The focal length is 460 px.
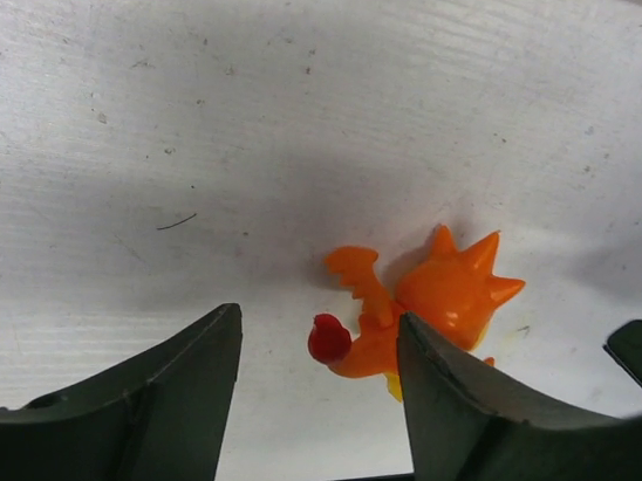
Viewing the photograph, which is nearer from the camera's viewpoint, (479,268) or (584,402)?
(479,268)

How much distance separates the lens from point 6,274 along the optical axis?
14.7 cm

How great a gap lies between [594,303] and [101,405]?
9.94 inches

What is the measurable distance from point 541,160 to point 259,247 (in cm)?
12.0

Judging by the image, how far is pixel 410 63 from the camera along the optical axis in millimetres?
153

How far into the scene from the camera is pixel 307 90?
148 millimetres

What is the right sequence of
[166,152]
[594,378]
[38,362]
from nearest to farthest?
[166,152] < [38,362] < [594,378]

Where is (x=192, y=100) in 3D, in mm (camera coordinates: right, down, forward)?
(-38, -42, 139)

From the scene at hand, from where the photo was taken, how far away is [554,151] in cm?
18.7

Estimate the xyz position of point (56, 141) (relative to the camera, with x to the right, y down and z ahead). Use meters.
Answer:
(-0.076, -0.029, 0.134)

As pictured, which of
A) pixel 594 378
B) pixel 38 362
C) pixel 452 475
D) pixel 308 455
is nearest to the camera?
pixel 452 475

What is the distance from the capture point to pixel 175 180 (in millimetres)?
149

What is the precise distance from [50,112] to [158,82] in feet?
0.100

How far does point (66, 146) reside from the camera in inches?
5.33

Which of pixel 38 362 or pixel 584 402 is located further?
pixel 584 402

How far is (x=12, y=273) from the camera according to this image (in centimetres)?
14.8

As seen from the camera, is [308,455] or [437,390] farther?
[308,455]

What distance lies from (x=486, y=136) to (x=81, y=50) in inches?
5.38

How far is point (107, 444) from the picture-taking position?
62mm

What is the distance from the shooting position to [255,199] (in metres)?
0.160

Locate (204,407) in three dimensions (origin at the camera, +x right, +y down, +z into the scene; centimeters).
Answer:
(-2.8, 4.0, 10.8)

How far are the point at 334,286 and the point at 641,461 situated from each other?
153 mm

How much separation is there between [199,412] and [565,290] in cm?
19.9
